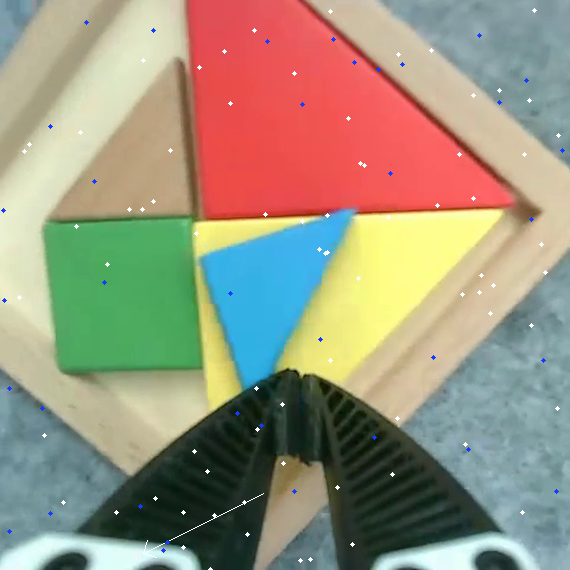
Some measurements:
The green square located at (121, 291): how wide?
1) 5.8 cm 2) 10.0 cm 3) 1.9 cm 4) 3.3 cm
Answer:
4) 3.3 cm
